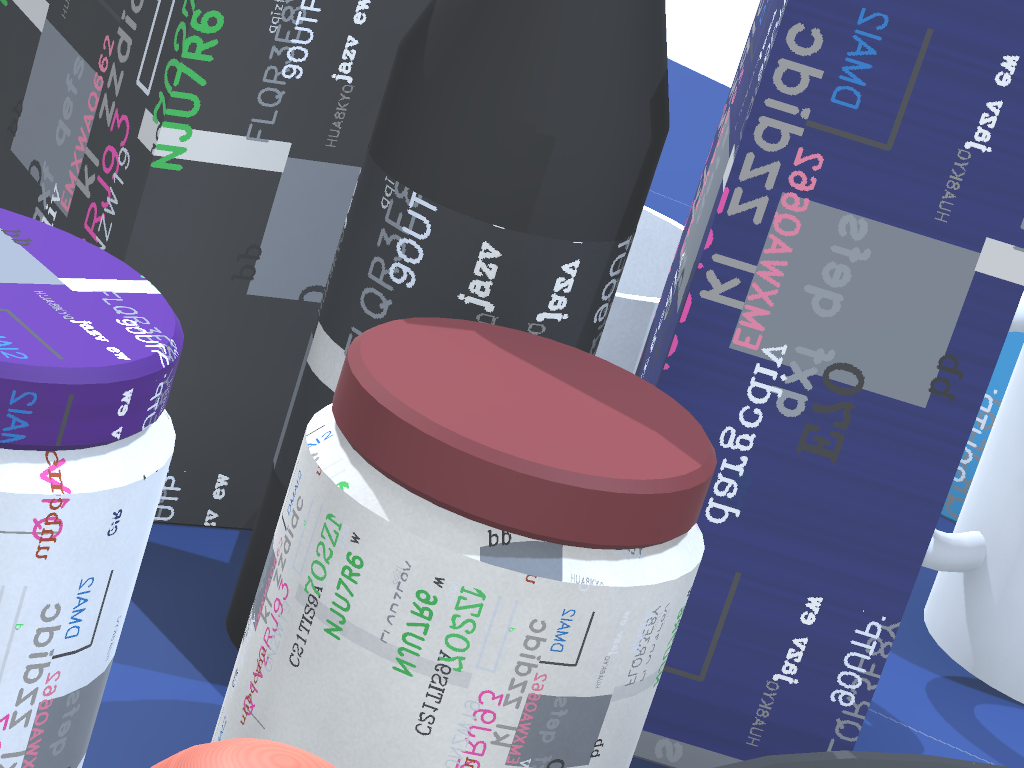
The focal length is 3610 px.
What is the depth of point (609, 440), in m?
0.694
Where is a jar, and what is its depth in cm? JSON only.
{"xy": [474, 558], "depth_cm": 67.3}
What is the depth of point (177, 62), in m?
0.793
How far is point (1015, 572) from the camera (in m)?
0.897
